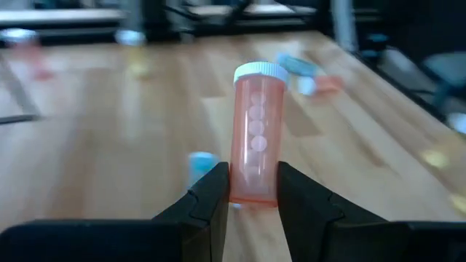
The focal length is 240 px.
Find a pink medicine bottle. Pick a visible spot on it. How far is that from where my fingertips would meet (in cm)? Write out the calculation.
Where the fingertips would meet: pixel (256, 174), depth: about 11.0 cm
Pink medicine bottle: pixel (261, 76), depth: about 10.5 cm
Forward = object depth - fingertip depth = 10.5 - 11.0 = -0.5 cm
Right of the fingertips: about 0.2 cm
Down from the fingertips: about -4.4 cm
Distance = sqrt(forward^2 + right^2 + down^2) = sqrt((-0.5)^2 + 0.2^2 + (-4.4)^2) = 4.4 cm
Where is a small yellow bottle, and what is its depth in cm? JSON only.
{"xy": [129, 38], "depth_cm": 31.8}
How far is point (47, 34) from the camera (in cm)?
40.2
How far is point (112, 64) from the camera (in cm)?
38.0
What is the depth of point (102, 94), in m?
0.323
